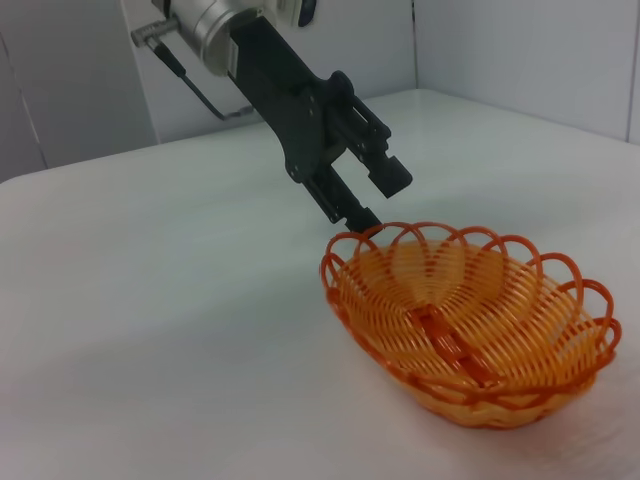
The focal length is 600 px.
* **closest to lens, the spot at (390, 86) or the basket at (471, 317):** the basket at (471, 317)
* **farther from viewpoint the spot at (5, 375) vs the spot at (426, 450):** the spot at (5, 375)
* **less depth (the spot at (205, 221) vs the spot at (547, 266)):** the spot at (547, 266)
